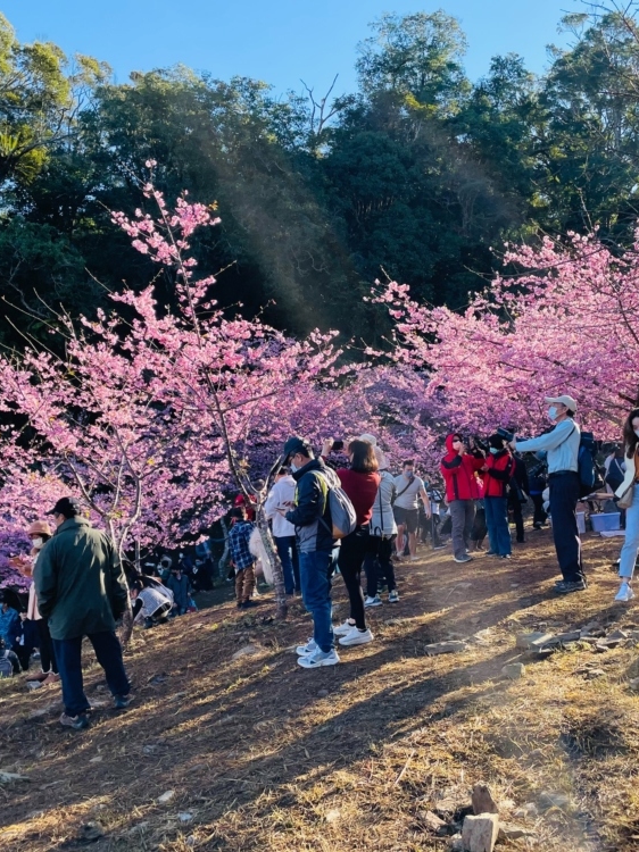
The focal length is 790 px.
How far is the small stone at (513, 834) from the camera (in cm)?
321.1
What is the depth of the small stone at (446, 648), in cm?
574.6
